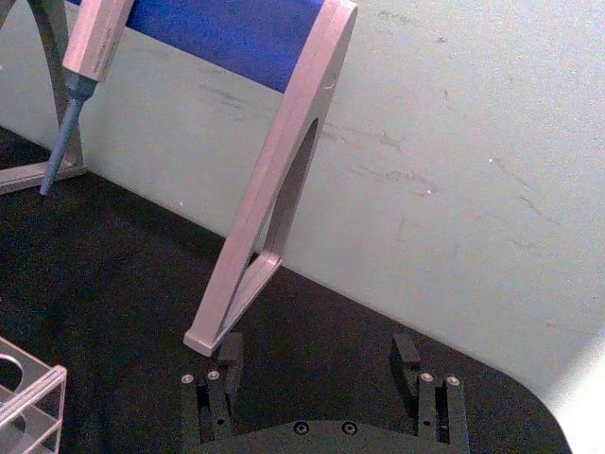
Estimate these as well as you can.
The grey-and-blue pipette stand seen at <274, 189> — depth? Tell me briefly.
Depth: 26.8 cm.
The point at <150, 28> — depth? Answer in a sentence.
It's 27.6 cm away.
nearer the camera? the point at <271, 163> or the point at <319, 210>
Tell me briefly.
Looks like the point at <271, 163>.
